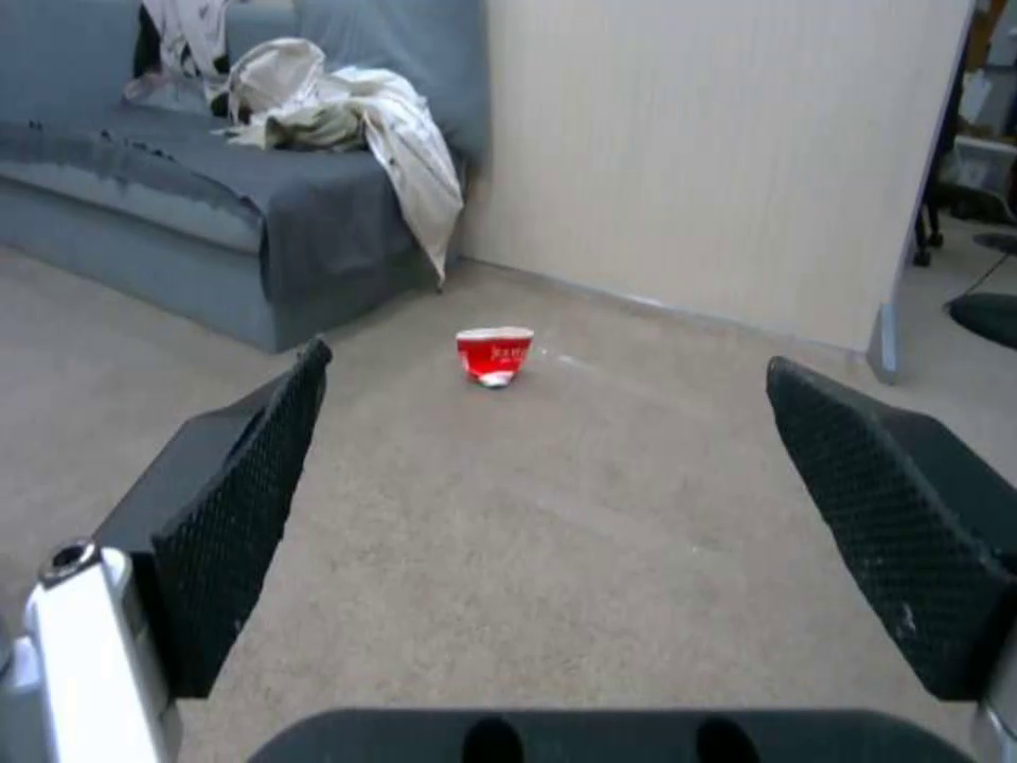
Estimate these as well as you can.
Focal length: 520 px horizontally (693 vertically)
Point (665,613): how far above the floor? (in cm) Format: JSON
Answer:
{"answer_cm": 0}
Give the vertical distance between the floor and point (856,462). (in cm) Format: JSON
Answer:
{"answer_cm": 39}
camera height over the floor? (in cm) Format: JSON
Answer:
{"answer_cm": 44}
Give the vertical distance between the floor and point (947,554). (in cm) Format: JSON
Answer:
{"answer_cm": 39}
